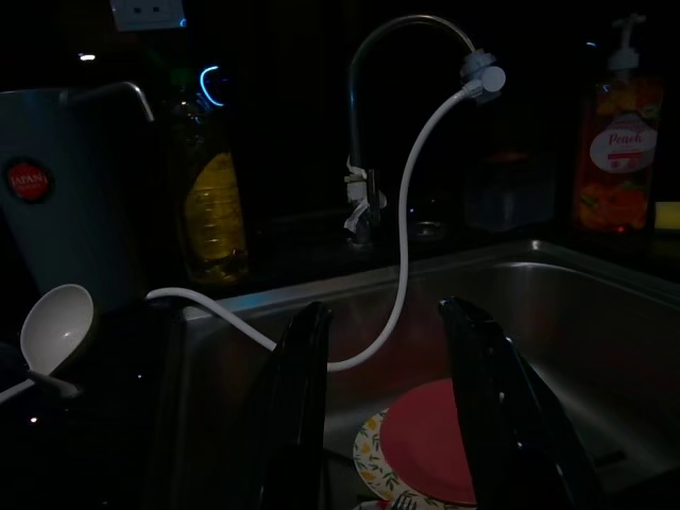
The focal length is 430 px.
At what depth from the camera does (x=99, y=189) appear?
0.44 metres

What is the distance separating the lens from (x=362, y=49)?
1.648ft

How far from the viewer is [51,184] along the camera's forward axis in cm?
41.2

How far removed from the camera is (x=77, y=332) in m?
0.38

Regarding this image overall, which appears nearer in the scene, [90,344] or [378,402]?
[90,344]

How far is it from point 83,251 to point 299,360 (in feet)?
1.46

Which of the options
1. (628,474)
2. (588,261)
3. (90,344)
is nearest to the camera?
(90,344)

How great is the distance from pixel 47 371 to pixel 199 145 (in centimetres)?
27.9

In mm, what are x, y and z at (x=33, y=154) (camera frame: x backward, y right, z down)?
(-402, -289, -92)

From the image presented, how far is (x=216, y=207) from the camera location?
536mm

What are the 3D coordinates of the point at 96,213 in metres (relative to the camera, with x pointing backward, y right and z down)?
(-0.444, -0.255, -0.041)

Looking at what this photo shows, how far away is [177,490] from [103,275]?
0.27m

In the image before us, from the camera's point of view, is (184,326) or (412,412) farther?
(412,412)

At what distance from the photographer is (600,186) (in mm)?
572

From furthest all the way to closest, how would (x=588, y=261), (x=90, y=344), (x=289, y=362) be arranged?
(x=588, y=261), (x=90, y=344), (x=289, y=362)

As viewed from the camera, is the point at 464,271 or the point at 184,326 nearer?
the point at 184,326

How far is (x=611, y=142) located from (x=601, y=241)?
128mm

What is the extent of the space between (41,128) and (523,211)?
0.61 m

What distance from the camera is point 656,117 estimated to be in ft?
1.75

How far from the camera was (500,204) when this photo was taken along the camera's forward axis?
2.076 feet

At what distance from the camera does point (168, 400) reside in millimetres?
359

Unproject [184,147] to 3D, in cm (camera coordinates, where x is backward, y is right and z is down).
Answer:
(-50.0, -18.4, -12.3)

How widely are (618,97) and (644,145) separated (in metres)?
0.07
